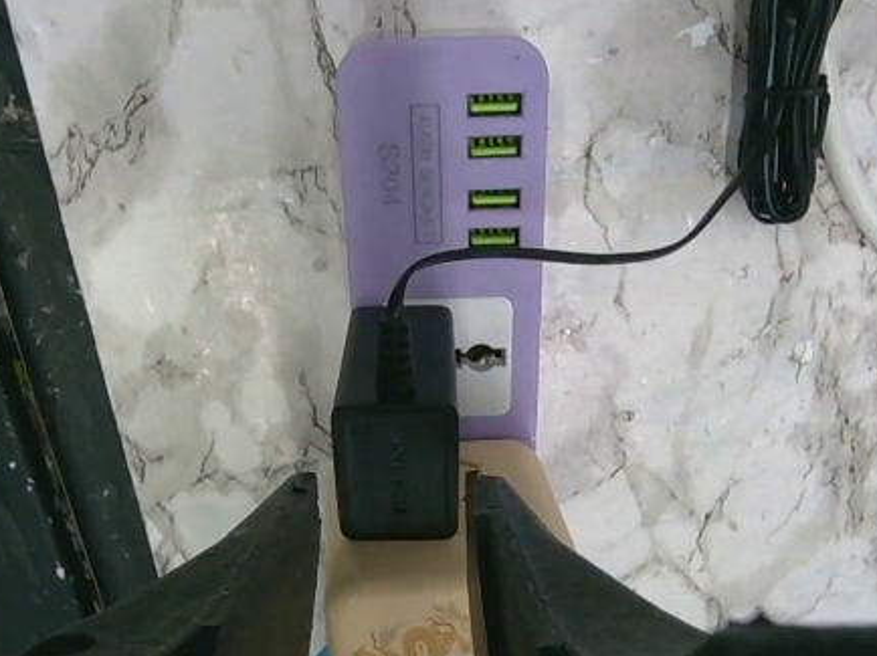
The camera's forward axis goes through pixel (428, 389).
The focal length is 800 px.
Query: Tell me the x, y and z of the black rectangular plug adapter as seen from the camera, in meters, with x right, y forward, z up.
Result: (-0.007, 0.157, -0.008)
Query: Where in 3D space is the purple plastic power strip, relative to the camera? Use the camera axes x right, y forward, z up and give the answer in meters.
Result: (-0.005, 0.182, 0.061)
